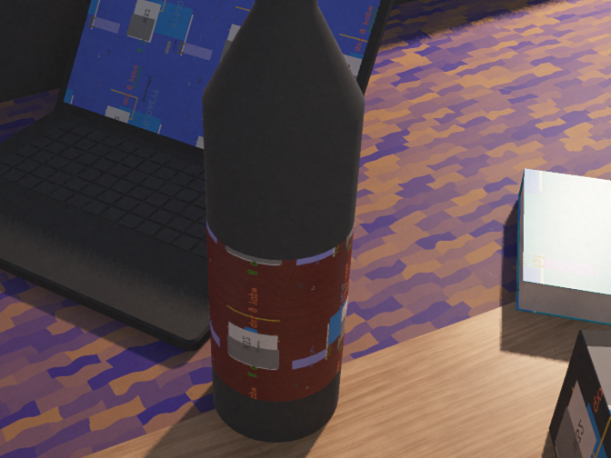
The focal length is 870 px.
The distance from the camera to the laptop @ (118, 164) is eighty-two centimetres.
The distance from the camera to the surface at (165, 71) is eighty-five centimetres.
The distance from the camera to the surface at (235, 353) is fifty-four centimetres.
The distance from the camera to the surface at (202, 349) is sixty-five centimetres.
